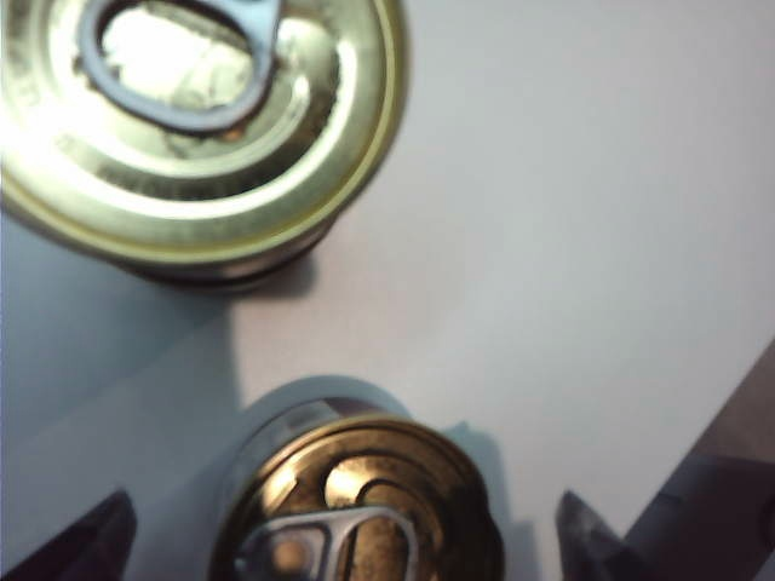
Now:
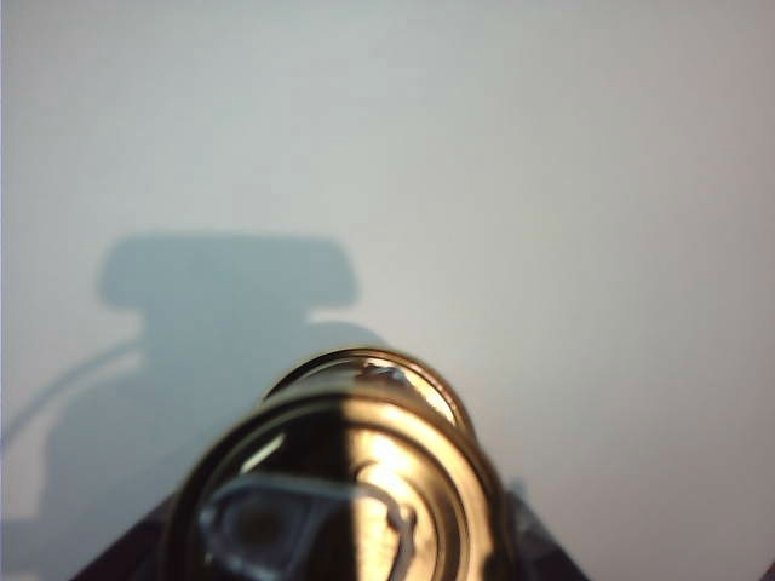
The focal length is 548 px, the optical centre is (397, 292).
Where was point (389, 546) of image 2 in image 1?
moved
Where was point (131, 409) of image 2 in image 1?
out of view
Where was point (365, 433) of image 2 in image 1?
moved
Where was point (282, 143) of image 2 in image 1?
out of view
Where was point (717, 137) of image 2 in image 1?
out of view
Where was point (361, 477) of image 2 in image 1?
moved
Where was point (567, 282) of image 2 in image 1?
out of view
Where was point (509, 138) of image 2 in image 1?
out of view
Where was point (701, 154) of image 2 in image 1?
out of view
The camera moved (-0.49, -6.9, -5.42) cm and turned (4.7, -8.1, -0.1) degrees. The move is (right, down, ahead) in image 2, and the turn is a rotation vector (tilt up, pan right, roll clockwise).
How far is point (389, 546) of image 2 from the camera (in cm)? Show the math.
In image 1: it moved, so can't triangulate
Estimated depth ≈ 8.0 cm
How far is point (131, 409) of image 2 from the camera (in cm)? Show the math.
In image 1: out of view, so can't triangulate
Estimated depth ≈ 18.0 cm
